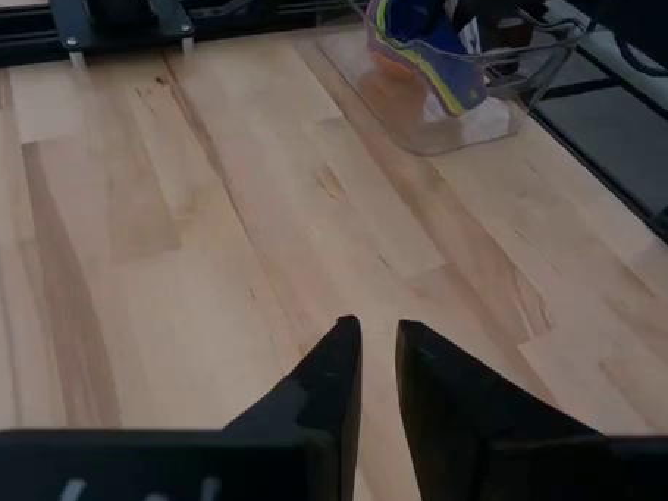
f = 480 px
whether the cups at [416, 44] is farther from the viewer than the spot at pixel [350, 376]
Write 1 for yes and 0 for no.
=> 1
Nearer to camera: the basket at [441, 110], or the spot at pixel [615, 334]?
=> the spot at pixel [615, 334]
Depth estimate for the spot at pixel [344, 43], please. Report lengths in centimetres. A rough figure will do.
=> 55 cm
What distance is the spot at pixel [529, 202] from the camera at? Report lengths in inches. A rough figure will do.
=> 17 in
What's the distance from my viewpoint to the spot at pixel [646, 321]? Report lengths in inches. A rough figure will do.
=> 14 in
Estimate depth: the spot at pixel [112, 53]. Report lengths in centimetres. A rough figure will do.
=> 49 cm
